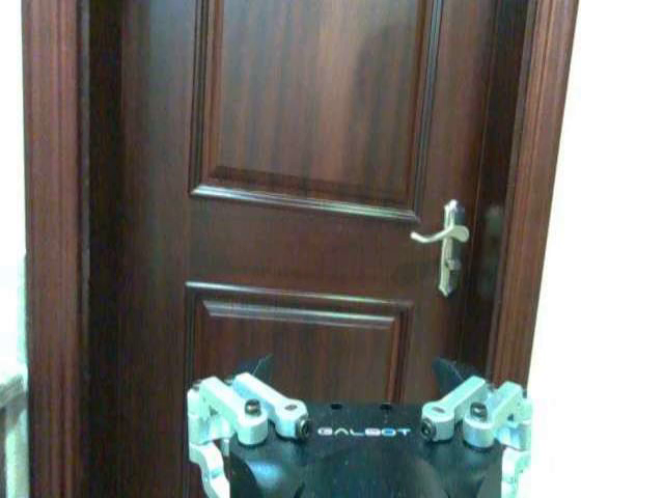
Question: Roughly how far is the point at x=92, y=447 from the point at x=159, y=270 in the actual scene?
Answer: 25 cm.

Question: What depth would a depth sensor at the camera report for the point at x=548, y=421?
Answer: 69 cm.

Question: What is the distance between the camera and the point at x=376, y=188?
Answer: 69 cm.

